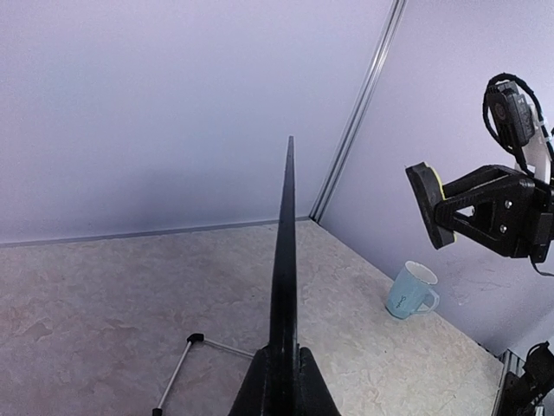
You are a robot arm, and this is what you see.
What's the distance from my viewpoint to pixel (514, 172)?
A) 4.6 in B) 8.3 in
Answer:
B) 8.3 in
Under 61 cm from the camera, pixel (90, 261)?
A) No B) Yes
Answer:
B) Yes
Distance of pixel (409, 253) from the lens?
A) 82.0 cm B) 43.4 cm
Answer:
A) 82.0 cm
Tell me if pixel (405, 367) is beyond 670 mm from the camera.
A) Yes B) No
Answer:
B) No
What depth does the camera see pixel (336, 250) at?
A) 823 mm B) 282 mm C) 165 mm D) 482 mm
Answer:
A) 823 mm
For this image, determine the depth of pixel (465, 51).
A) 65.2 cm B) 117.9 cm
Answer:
A) 65.2 cm
